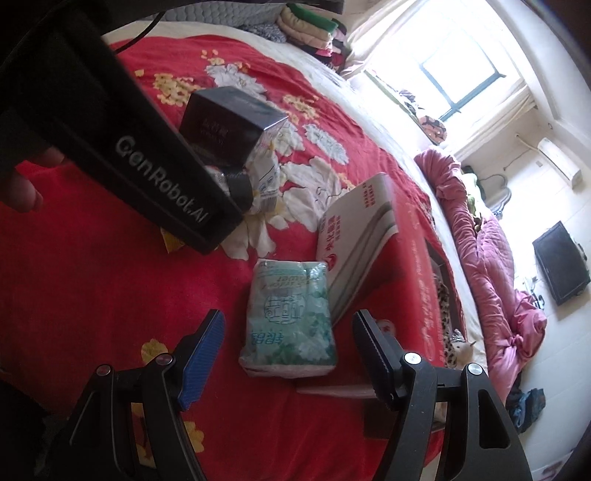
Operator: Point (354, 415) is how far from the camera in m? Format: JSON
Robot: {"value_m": 0.151}
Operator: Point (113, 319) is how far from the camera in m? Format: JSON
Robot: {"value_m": 0.091}
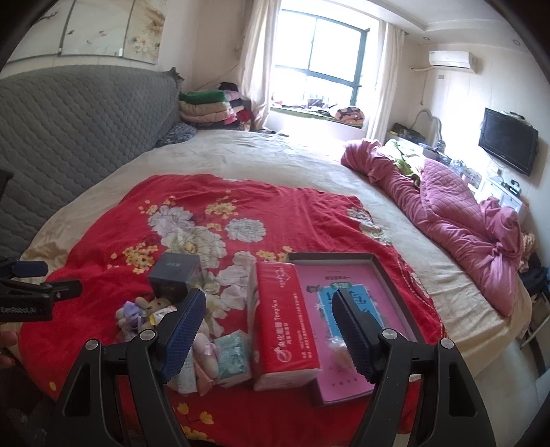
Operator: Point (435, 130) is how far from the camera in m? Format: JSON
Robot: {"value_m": 2.228}
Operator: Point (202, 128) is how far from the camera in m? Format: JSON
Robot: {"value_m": 1.734}
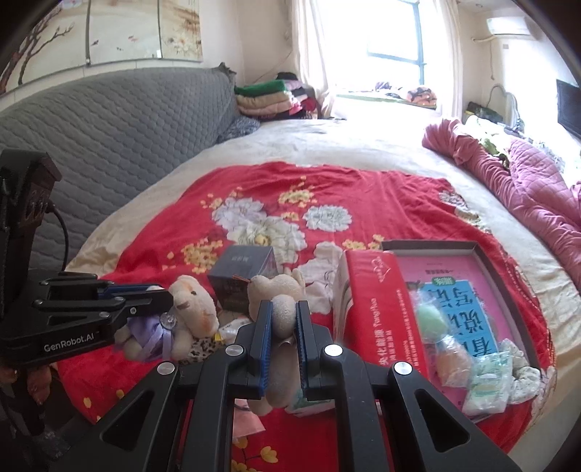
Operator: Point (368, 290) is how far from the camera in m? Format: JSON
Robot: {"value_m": 0.216}
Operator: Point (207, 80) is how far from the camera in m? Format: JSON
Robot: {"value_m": 1.186}
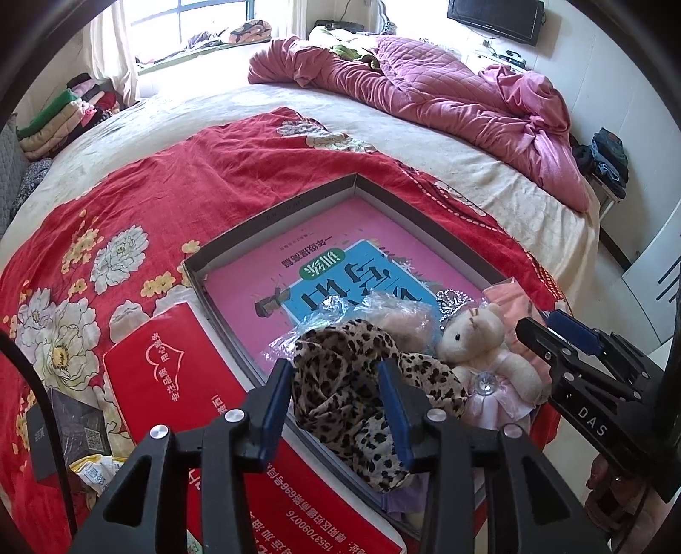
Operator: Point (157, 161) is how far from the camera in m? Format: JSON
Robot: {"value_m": 0.370}
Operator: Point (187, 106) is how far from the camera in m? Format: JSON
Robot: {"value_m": 0.627}
